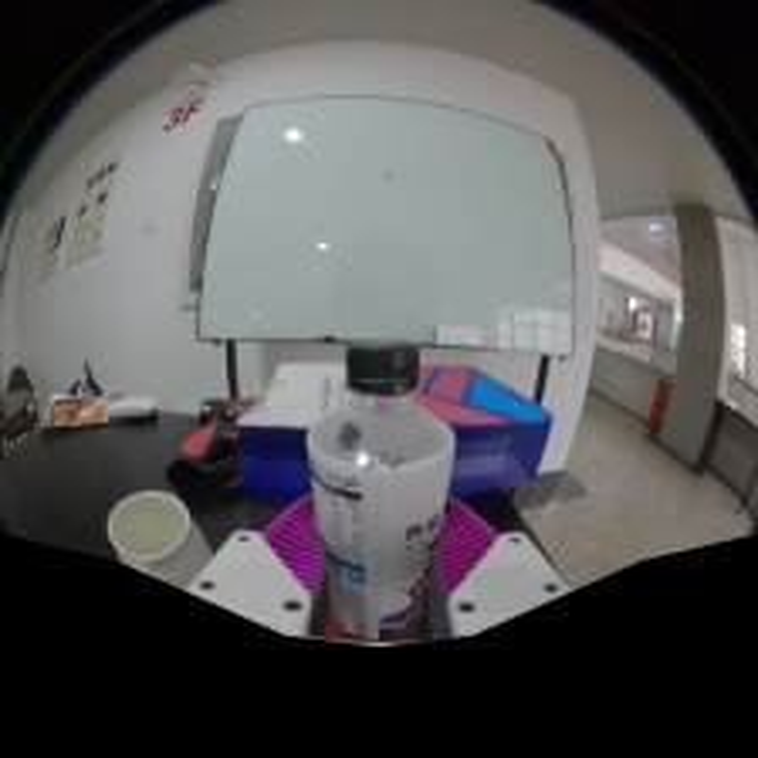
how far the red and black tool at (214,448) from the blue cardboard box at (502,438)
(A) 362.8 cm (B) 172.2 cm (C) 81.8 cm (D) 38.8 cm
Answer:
(D) 38.8 cm
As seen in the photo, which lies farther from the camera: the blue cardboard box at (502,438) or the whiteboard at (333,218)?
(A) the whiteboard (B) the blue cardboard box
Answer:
(A) the whiteboard
